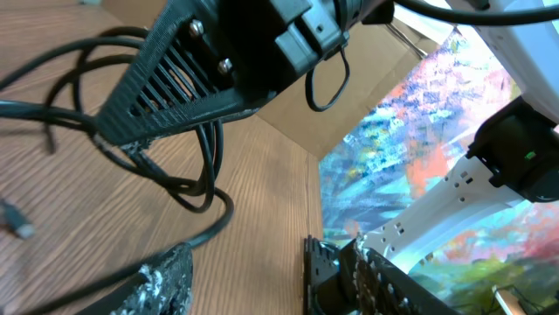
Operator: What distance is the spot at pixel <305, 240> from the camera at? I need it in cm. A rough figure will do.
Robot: 62
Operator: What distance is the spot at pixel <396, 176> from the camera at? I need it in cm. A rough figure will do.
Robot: 100
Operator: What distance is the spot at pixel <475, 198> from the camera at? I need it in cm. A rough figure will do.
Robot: 32
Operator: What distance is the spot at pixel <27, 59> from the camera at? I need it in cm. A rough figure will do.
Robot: 49
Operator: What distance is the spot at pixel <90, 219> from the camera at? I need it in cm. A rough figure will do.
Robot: 37
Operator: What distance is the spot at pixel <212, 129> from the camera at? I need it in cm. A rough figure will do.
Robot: 16
